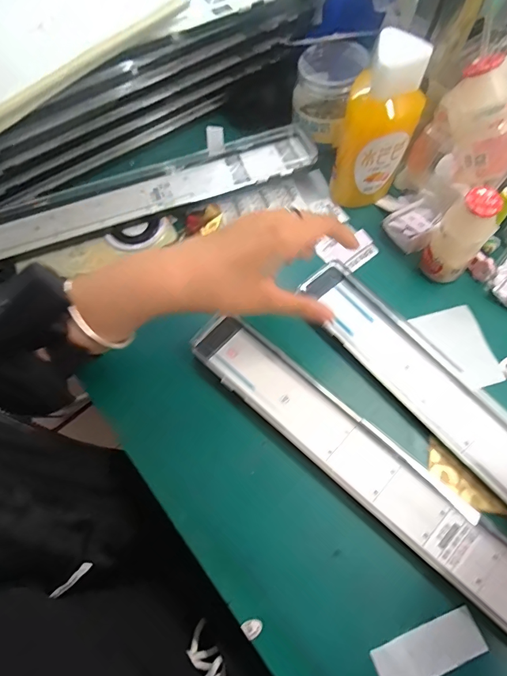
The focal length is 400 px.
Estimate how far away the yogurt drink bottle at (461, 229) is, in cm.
37.3
